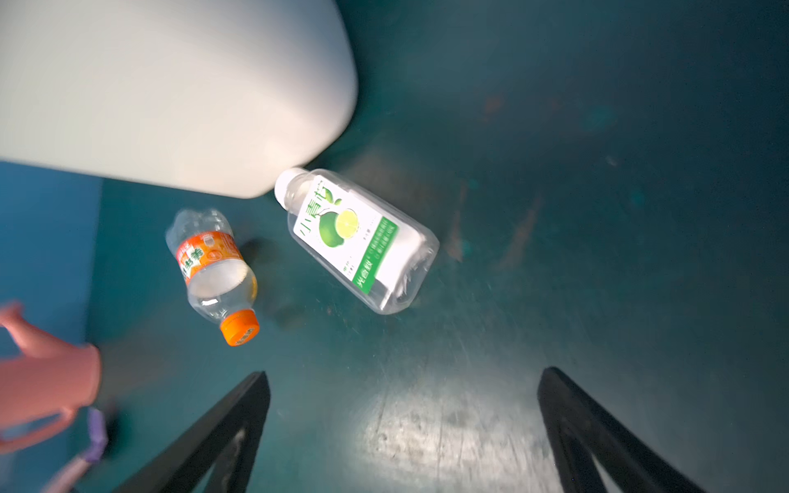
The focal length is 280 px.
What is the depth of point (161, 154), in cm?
21.2
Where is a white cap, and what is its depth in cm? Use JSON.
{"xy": [286, 177], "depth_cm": 25.7}
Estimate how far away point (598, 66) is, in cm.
18.0
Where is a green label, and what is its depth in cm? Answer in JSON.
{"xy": [379, 245], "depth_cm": 19.6}
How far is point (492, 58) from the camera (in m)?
0.216
